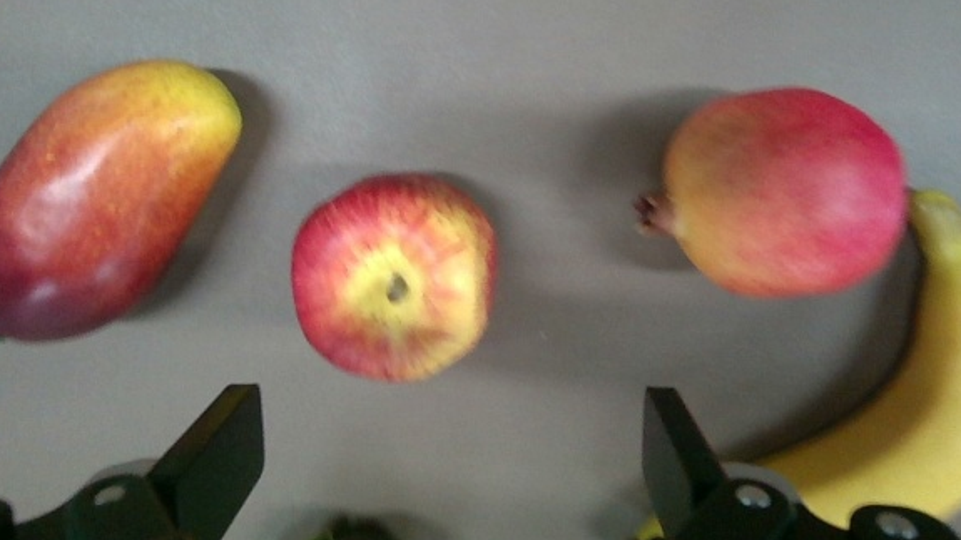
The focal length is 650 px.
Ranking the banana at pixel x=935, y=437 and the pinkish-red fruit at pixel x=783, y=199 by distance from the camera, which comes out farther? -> the banana
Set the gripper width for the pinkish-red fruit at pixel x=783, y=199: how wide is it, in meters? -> 0.079 meters
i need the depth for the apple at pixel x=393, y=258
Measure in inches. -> 8.2 inches
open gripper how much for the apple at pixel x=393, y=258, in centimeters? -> 6.6 centimeters
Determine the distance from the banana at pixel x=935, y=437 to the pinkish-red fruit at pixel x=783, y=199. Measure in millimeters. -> 127 millimeters
